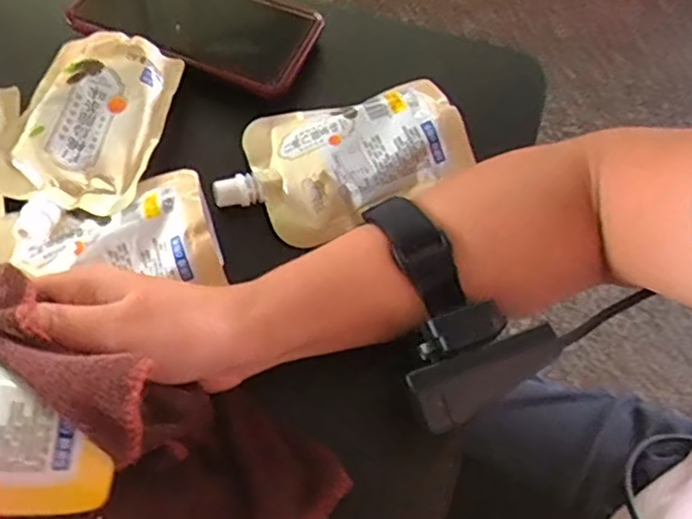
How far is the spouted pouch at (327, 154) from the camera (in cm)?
39.1
